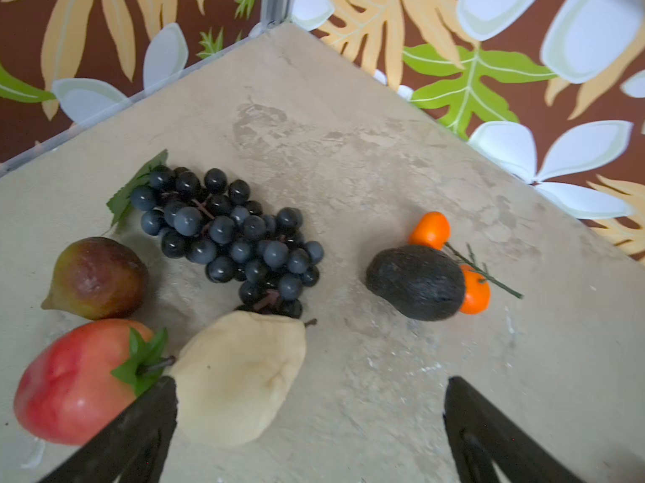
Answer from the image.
1. Taking the cream plastic pear at pixel (x=235, y=379) as the reference, how far behind it is the desk at pixel (x=345, y=160) in depth, in inches? A rough figure will do.
7 inches.
2. From the camera, how far is point (x=361, y=418), in inches? A rough figure will do.
8 inches.
3. I need to know: is point (x=338, y=142) nearer the camera than point (x=362, y=238) is? Return a boolean.
False
